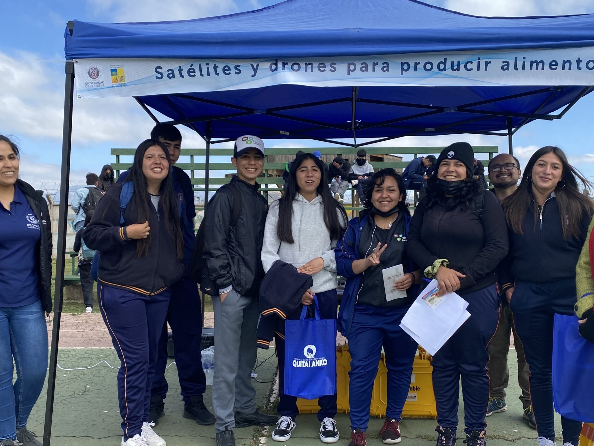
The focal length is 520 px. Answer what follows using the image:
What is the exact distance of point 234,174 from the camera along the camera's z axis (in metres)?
3.67

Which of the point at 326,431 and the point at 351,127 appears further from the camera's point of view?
the point at 351,127

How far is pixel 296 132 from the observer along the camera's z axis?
5554 millimetres

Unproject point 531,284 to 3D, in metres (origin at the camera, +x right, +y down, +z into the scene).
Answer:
(1.37, 0.36, 2.97)

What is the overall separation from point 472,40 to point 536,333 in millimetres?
1697

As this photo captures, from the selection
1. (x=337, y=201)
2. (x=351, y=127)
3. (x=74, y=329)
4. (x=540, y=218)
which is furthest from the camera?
(x=74, y=329)

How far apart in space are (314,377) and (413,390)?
946mm

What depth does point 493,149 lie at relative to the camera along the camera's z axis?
935 cm

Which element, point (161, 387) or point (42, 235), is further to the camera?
point (161, 387)

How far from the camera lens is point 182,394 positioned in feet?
13.4

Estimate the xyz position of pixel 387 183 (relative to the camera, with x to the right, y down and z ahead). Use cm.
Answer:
(59, -25, 337)

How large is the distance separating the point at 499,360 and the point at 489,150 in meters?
6.31

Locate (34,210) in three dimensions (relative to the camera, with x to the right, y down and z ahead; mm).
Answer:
(-1643, -72, 3306)

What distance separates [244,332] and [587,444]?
2127 mm

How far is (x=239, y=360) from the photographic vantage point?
3.62 meters

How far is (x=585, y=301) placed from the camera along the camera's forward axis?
255cm

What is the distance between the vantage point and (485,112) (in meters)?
4.67

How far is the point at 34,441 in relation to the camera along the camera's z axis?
3.38 m

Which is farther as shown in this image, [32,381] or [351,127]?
[351,127]

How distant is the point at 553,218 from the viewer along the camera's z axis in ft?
9.65

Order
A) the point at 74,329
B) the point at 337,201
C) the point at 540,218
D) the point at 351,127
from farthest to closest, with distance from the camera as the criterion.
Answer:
1. the point at 74,329
2. the point at 351,127
3. the point at 337,201
4. the point at 540,218

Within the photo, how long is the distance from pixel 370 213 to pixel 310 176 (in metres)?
0.47

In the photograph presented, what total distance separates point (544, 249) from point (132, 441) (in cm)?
276
